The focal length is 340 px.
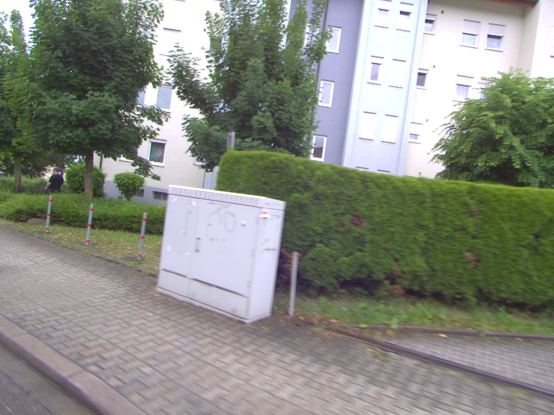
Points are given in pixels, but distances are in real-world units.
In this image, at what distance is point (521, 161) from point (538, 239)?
6.58m

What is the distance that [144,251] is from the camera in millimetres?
7799

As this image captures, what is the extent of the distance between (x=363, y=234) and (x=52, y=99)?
9.82m

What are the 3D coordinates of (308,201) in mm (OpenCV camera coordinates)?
(439, -79, 4671)

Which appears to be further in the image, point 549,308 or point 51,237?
point 51,237

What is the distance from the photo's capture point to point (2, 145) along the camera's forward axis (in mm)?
15255

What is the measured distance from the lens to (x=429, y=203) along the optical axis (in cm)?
483

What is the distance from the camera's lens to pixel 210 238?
14.9 feet

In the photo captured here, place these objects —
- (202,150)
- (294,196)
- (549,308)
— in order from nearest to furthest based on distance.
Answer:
1. (294,196)
2. (549,308)
3. (202,150)

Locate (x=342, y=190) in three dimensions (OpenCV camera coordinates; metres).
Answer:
(0.92, -0.23, 4.75)

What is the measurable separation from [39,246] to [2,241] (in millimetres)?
893

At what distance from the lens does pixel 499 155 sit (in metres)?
10.5

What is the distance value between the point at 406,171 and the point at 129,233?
45.3 ft

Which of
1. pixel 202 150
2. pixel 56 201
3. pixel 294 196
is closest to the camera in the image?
pixel 294 196

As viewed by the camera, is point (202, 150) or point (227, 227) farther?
point (202, 150)

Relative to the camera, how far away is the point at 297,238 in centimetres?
477

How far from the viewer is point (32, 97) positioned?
10.1 metres

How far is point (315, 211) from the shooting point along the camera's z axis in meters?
4.70

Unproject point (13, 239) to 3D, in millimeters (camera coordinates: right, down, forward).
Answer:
(-5872, 701, 7927)

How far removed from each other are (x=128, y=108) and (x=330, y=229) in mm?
9320

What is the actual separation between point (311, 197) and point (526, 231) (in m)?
3.20

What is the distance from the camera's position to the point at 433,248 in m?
4.86

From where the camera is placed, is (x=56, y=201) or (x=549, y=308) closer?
(x=549, y=308)
